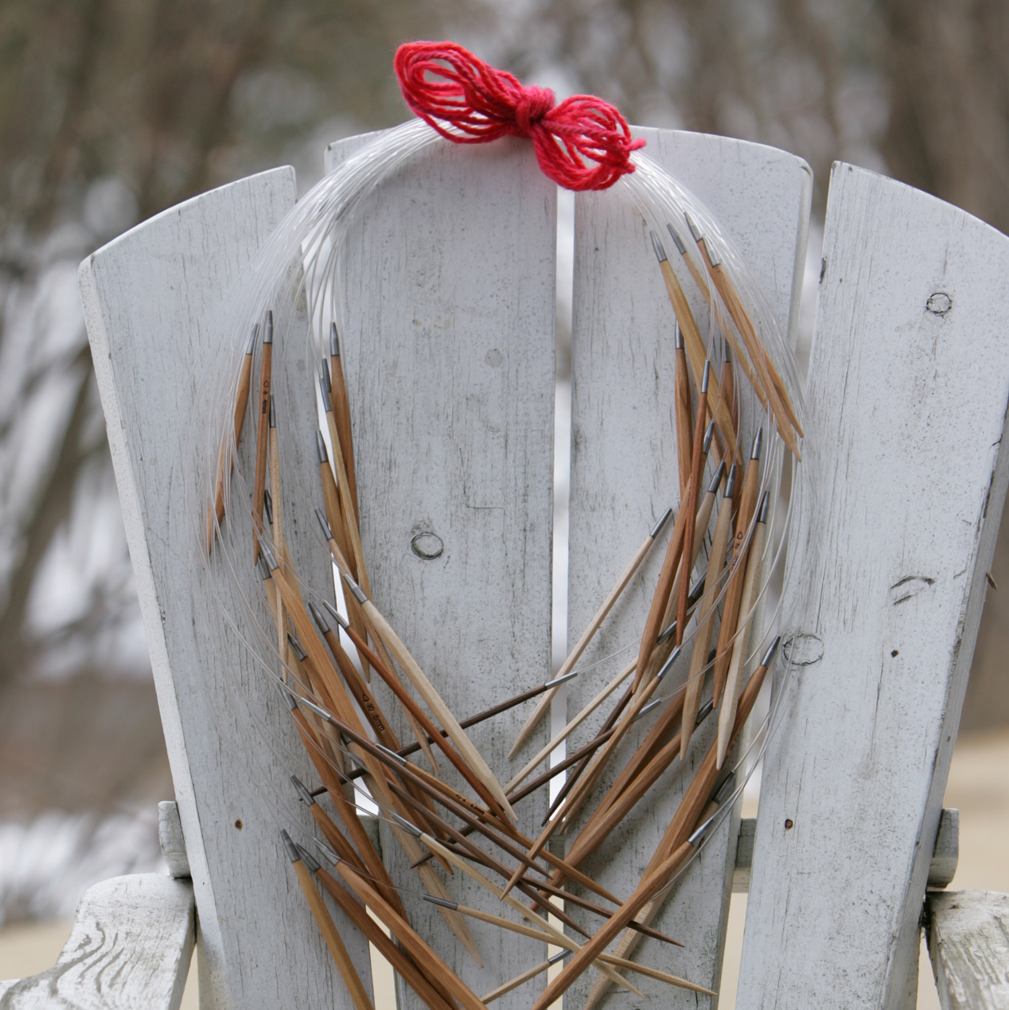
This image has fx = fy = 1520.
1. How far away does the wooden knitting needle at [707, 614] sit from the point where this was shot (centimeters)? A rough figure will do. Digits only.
66
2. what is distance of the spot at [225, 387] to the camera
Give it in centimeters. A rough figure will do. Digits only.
65
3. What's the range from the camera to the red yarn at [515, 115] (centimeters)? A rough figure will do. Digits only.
66
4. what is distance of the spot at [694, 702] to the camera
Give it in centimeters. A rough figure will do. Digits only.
65
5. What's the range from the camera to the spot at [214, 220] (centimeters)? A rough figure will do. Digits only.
66
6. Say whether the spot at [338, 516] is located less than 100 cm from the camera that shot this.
Yes
